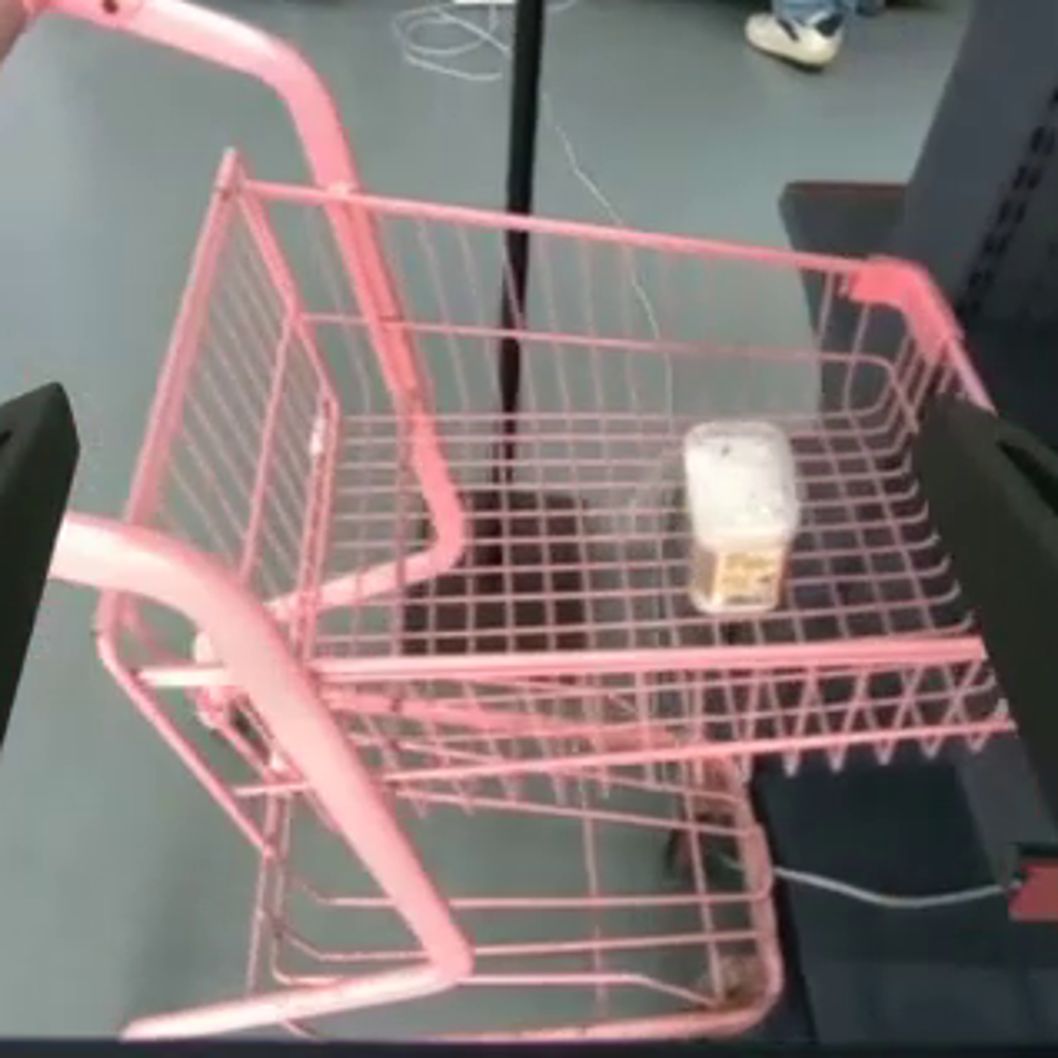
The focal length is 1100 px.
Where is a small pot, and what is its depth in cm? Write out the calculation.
Position in the image: (736, 514)
Edges: (737, 419), (747, 616)
Size in the image = √((747 - 737)² + (616 - 419)²) = 197 px
Real size ≈ 11.9 cm
Depth = focal length × real size / size in the image = 1100 × 11.9 / 197 = 66.4 cm
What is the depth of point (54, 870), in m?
1.162
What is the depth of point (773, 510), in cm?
62.5
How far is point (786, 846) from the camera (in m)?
1.069
